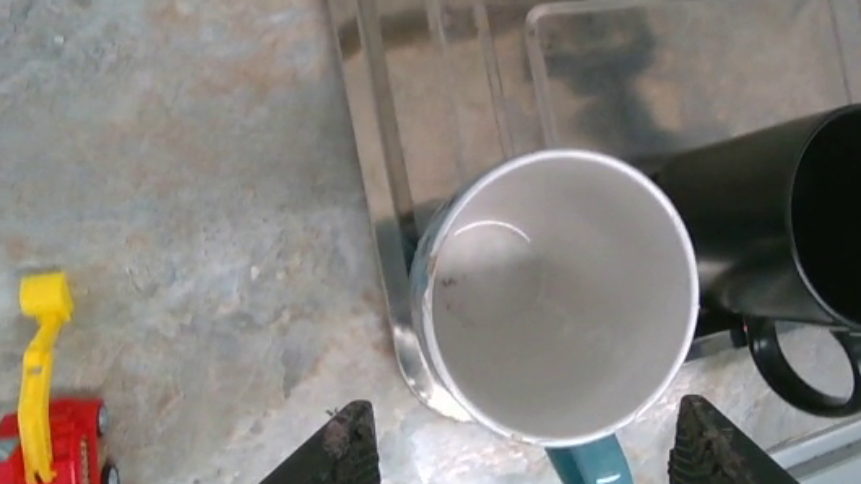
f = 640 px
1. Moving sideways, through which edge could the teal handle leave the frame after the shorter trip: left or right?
Right.
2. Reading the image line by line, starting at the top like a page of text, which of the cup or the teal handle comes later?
The teal handle.
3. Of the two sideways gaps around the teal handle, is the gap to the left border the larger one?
Yes.
